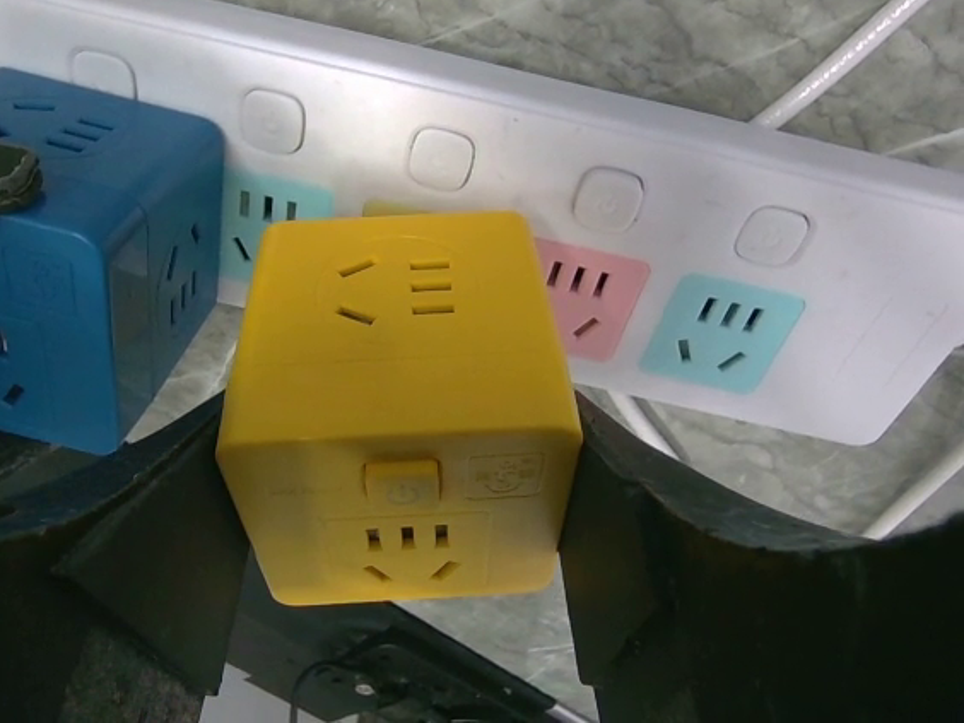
(1) With y measured upward from the image's bottom edge, is the y of the yellow cube adapter @ (400,433) greater than the y of the blue block @ (43,320)?
Solution: No
(2) Seen from the camera, does reaching the power strip @ (764,274) from its right put the hand between the blue block @ (43,320) and the power strip @ (764,274)?
Solution: No
(3) Sweeping the yellow cube adapter @ (400,433) farther from the blue block @ (43,320): fingers go on which side of the yellow cube adapter @ (400,433), left or right, in the camera view?
Solution: Left
(4) Would turning the camera right swing it away from or toward the power strip @ (764,274)?
Solution: Toward
(5) If they were matching objects, which would take up more pixels in this wrist-camera shot, the yellow cube adapter @ (400,433) or the power strip @ (764,274)?
Solution: The yellow cube adapter
(6) Turn the image a quarter turn anticlockwise: which of the power strip @ (764,274) or the yellow cube adapter @ (400,433) is then nearer the right-hand edge?
Solution: The yellow cube adapter
